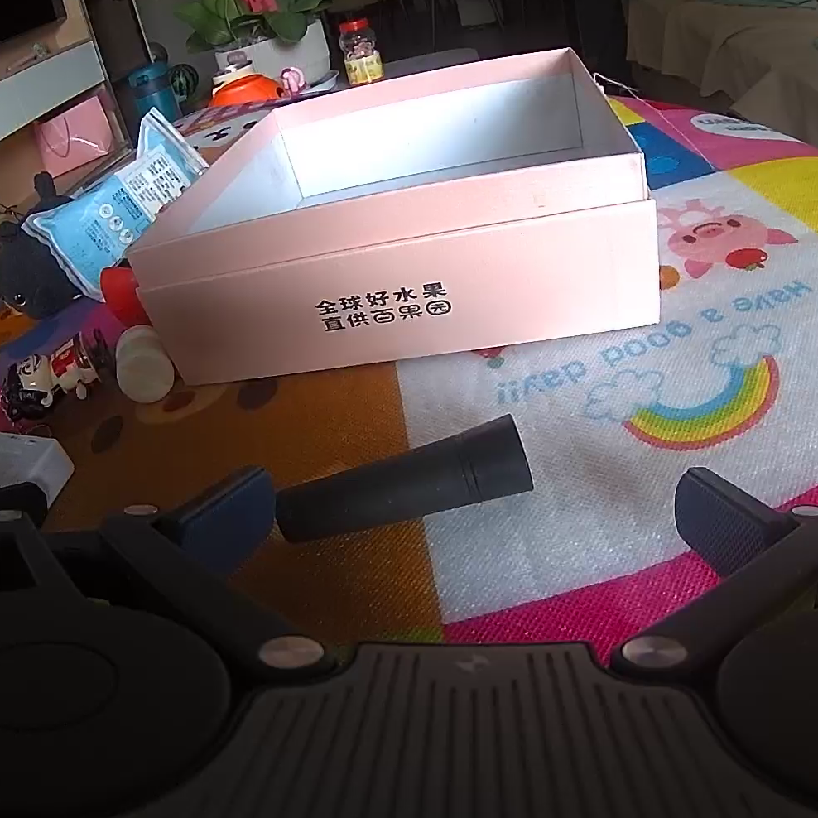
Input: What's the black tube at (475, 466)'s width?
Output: 1.7 cm
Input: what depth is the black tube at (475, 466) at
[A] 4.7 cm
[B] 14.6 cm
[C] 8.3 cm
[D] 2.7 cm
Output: B
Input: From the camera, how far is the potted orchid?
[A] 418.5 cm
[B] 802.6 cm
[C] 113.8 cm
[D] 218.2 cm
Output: C
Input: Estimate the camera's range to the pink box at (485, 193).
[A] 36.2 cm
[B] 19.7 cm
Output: B
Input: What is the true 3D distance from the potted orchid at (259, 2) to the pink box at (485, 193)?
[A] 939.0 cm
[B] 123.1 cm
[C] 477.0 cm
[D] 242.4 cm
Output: B
